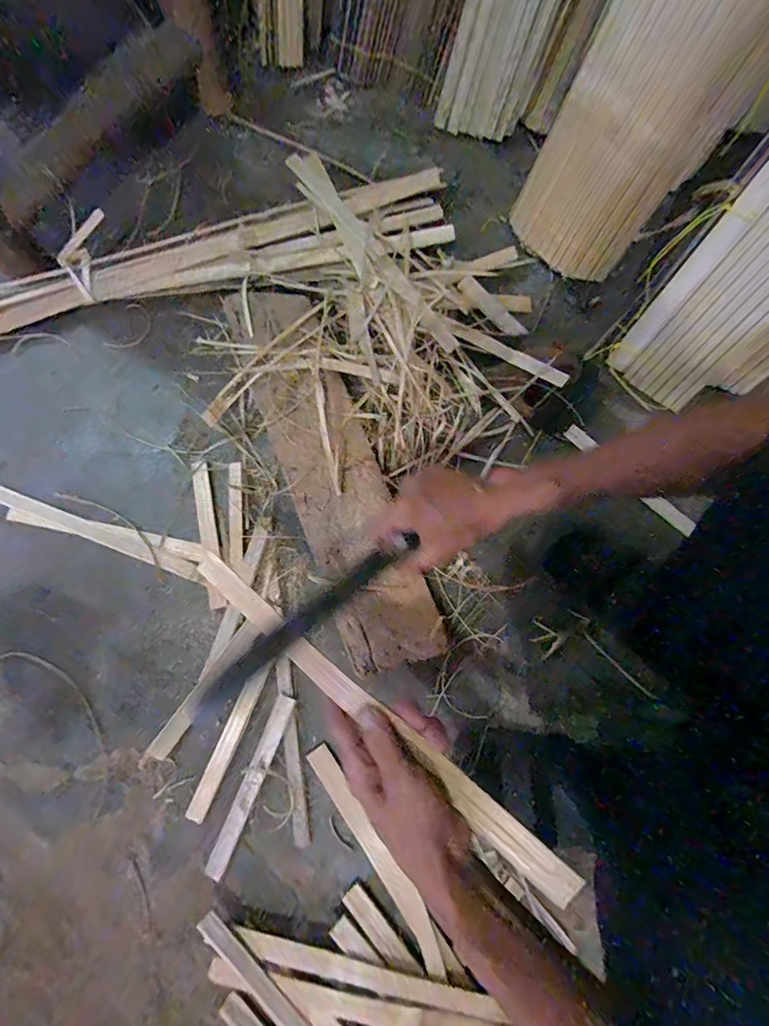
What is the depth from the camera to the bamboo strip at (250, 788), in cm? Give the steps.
Edge pixels: (288, 698), (210, 879)
Real span across the view: about 23.4 cm
Span in pixels = sqrt((288 - 210)^2 + (879 - 698)^2) = 197 px
Focal length: about 430 px
Distance = focal length * real span / span in pixels = 430 * 23.4 / 197 = 51.1 cm
